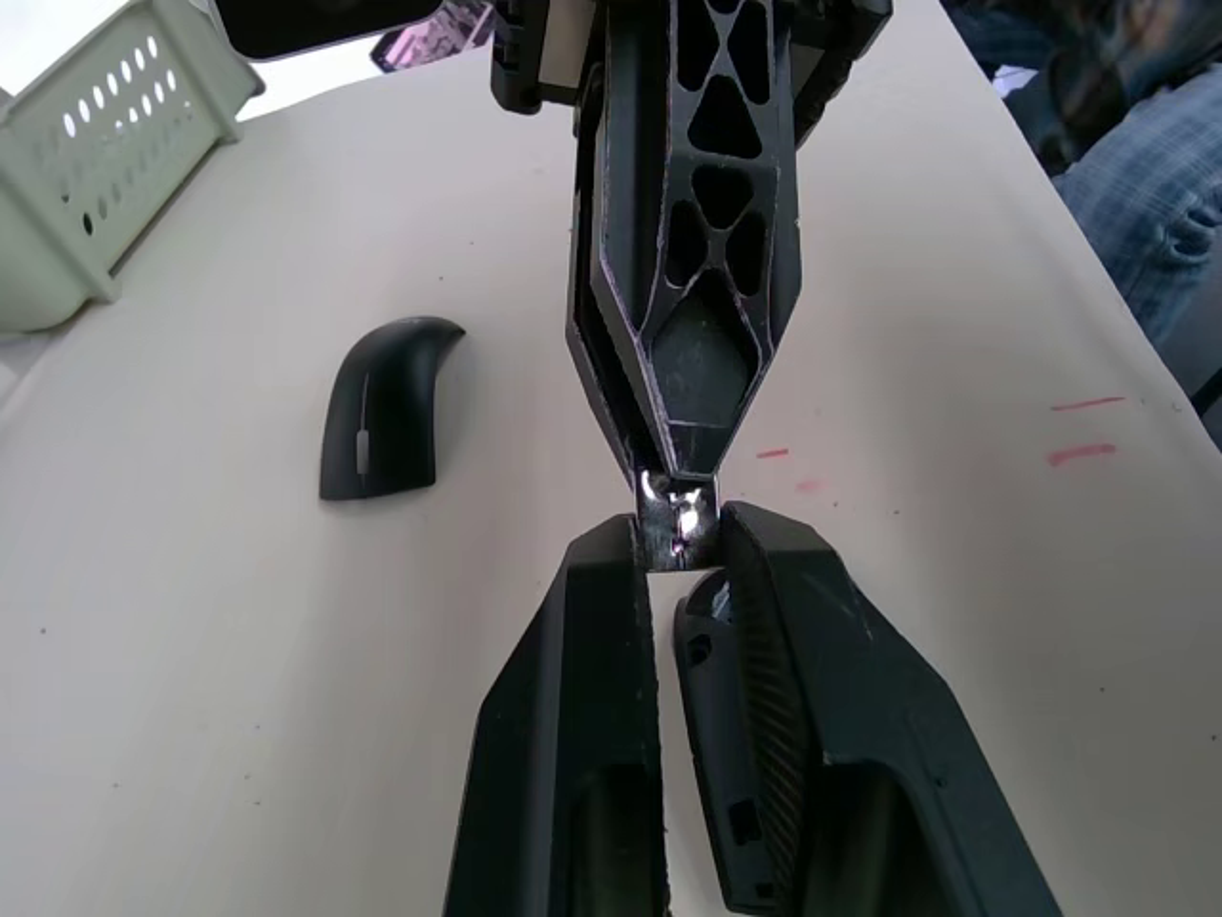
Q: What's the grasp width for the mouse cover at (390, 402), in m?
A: 0.049
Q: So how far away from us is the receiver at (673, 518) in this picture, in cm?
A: 9.6
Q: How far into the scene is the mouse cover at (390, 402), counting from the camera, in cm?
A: 33.2
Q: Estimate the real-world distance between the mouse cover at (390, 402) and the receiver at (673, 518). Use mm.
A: 261
